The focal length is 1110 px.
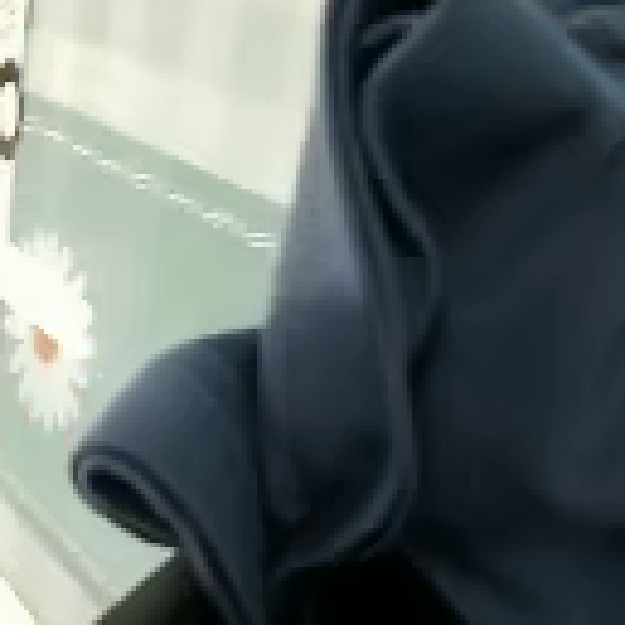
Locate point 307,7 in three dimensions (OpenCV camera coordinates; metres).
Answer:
(-0.002, -0.123, 0.448)

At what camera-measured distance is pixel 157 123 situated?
1.797ft

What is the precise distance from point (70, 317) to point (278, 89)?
0.233 meters

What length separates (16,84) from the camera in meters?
0.676

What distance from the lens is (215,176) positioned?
0.508 meters

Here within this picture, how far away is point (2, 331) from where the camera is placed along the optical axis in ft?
2.341

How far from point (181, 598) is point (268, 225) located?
336 millimetres

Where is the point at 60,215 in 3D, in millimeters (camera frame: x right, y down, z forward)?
(-147, -56, 640)

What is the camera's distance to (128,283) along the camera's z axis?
1.902ft

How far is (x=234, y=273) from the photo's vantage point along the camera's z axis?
1.640 feet

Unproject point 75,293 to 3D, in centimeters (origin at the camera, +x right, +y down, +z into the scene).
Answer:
(-13.6, -1.1, 63.1)

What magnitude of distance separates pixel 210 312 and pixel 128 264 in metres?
0.082

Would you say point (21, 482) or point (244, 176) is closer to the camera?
point (244, 176)

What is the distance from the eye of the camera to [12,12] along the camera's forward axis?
674 mm

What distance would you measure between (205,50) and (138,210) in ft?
0.323

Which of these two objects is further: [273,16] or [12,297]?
[12,297]

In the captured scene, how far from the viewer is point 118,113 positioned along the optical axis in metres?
0.579

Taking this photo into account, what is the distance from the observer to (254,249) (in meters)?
0.486

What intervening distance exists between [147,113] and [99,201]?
7.0 cm

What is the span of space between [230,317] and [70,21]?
220 millimetres

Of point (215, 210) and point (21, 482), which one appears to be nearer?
point (215, 210)
